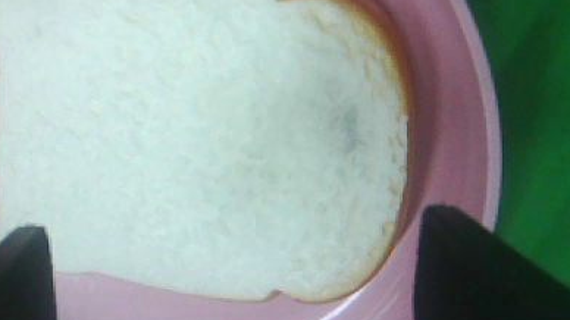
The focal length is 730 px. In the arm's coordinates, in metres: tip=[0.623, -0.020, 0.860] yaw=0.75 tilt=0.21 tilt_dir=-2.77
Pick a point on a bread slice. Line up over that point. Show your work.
Bread slice: pixel (201, 128)
Where the gripper would land: (277, 97)
Error right in the image ≈ -0.022 m
Error up in the image ≈ -0.011 m
Image right, in the arm's axes = (cos(yaw), sin(yaw)) = (cos(0.75), sin(0.75)) = (0.732, 0.682)
Image up, in the arm's axes = (-sin(yaw), cos(yaw)) = (-0.682, 0.732)
Move = error right × image right + error up × image up = -0.022 × (0.732, 0.682) + (-0.011) × (-0.682, 0.732) = (-0.009, -0.023) m
Goal = tip + move = (0.623, -0.020) + (-0.009, -0.023) = (0.614, -0.043) m
Length of the move = √((-0.009)² + (-0.023)²) = 0.025 m
Lined up to begin with (within 0.02 m)? 0.025 ≥ 0.02, so no
